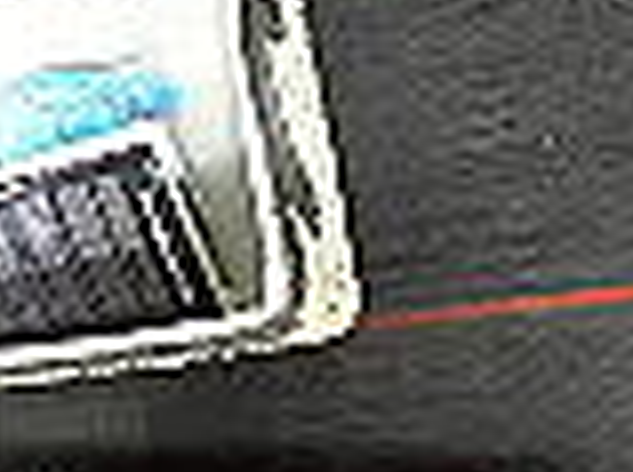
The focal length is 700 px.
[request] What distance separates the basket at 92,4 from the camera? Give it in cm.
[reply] 50.7
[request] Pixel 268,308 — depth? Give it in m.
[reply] 0.401
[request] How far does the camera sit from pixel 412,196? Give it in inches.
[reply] 22.2
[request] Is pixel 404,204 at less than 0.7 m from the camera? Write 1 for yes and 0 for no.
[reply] 1
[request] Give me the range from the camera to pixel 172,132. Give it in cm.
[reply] 59.3
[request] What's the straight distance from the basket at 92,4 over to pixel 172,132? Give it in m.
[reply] 0.132
